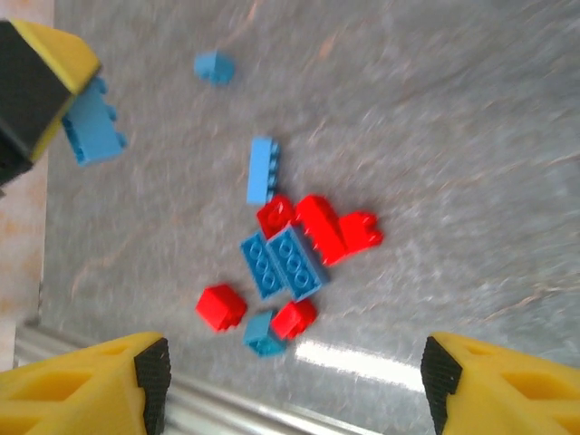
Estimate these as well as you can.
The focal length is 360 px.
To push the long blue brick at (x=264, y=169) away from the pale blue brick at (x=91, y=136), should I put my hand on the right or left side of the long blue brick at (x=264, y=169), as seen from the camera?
left
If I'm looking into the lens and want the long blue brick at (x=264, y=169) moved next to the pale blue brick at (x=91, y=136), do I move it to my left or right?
right
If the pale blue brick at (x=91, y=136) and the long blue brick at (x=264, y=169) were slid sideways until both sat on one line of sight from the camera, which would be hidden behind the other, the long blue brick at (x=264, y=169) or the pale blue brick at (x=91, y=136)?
the long blue brick
